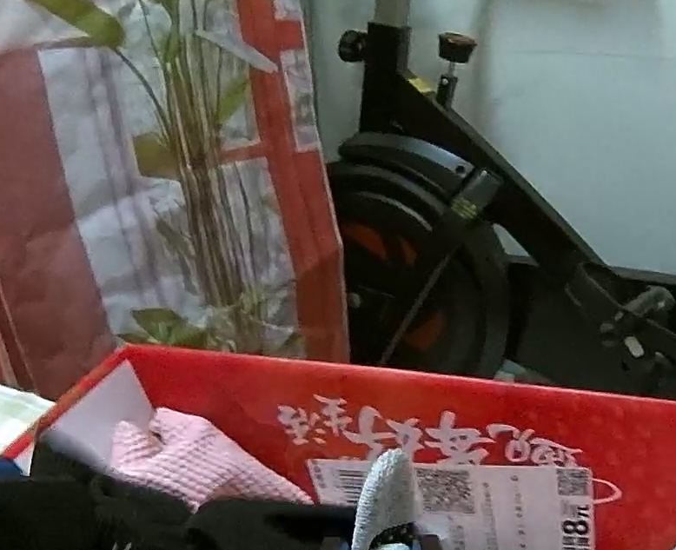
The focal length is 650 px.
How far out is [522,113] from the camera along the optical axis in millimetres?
1135

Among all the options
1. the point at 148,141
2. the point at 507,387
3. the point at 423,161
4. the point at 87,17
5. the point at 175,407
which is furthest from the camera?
the point at 423,161

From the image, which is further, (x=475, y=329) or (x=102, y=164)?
(x=475, y=329)

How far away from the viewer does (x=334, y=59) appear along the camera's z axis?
41.55 inches

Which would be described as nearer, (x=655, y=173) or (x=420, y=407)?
(x=420, y=407)

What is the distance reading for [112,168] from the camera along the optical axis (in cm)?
70.3

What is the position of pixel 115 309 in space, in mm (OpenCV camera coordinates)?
(-261, 34, 732)

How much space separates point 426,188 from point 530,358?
32.9cm

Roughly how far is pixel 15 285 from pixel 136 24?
322 mm

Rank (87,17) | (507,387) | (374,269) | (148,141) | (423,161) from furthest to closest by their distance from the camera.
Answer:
(374,269) → (423,161) → (148,141) → (87,17) → (507,387)

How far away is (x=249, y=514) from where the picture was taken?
0.171 meters

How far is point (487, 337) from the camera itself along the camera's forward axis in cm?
102.6

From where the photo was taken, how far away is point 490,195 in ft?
3.043

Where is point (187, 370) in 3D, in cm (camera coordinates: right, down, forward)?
(-7.3, 4.5, 30.6)

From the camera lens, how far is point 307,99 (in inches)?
36.01

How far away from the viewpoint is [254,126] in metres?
0.850

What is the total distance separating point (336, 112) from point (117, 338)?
0.546 metres

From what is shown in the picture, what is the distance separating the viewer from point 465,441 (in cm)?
25.3

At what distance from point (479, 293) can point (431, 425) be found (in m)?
0.765

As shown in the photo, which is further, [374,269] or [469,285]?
[374,269]

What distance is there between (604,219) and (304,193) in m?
0.549

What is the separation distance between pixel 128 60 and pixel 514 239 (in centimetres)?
59.2

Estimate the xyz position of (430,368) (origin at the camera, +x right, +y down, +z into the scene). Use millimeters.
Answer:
(161, 162, 1113)
